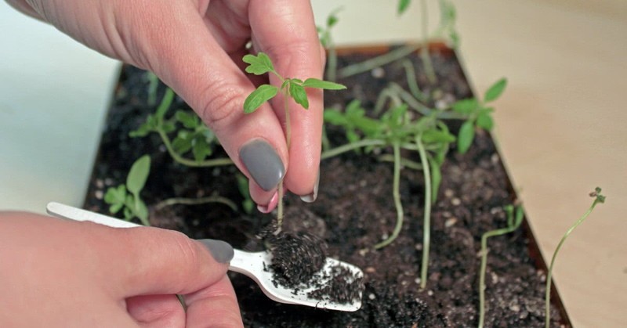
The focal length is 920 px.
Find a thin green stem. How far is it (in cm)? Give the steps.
Position in the image: (426, 212)
Endpoints: (418, 135), (425, 286)
Size in the image = √((425 - 418)² + (286 - 135)²) = 151 px
Actual size ≈ 5.1 cm
Distance = focal length × actual size / size in the image = 920 × 5.1 / 151 = 31.1 cm
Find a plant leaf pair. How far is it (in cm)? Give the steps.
Position in the image: (285, 86)
Endpoints: (246, 71), (345, 88)
Size in the image = √((345 - 246)² + (88 - 71)²) = 100 px
Actual size ≈ 2.8 cm
Distance = focal length × actual size / size in the image = 920 × 2.8 / 100 = 25.8 cm
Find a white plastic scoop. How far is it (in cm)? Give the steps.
Position in the image: (239, 265)
Endpoints: (48, 204), (359, 303)
Size in the image = √((359 - 48)² + (303 - 204)²) = 326 px
Actual size ≈ 9.8 cm
Distance = focal length × actual size / size in the image = 920 × 9.8 / 326 = 27.7 cm
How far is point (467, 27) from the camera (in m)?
0.43
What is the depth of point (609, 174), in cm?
35.1
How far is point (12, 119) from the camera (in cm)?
34.0
